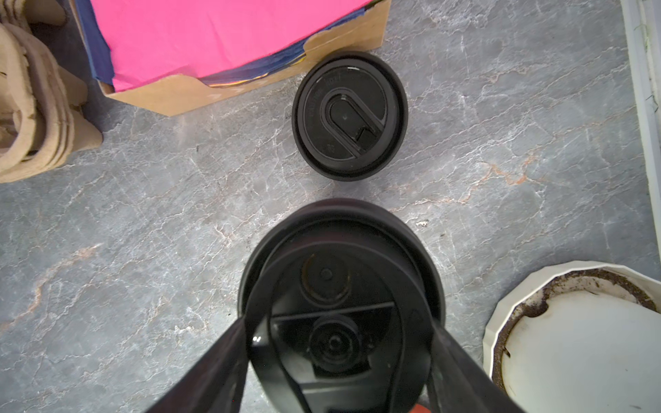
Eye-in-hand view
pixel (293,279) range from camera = 8.6 cm.
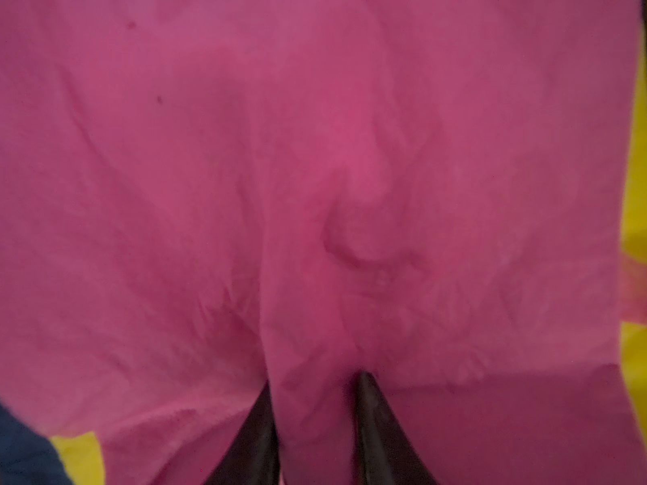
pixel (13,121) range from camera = 6.7 cm.
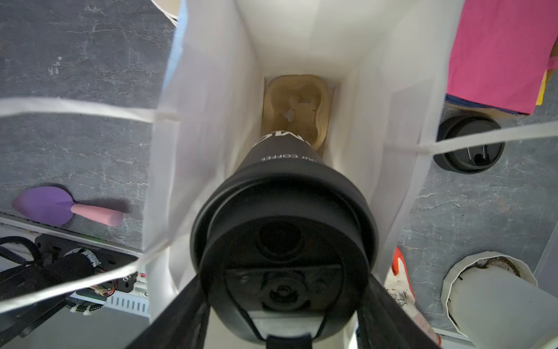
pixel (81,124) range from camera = 35.8 cm.
